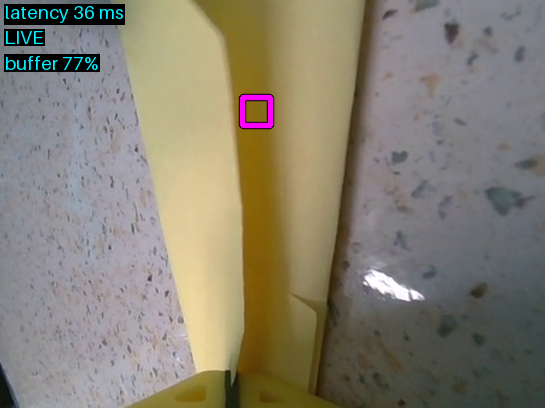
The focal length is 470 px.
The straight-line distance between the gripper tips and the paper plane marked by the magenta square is 2 in.
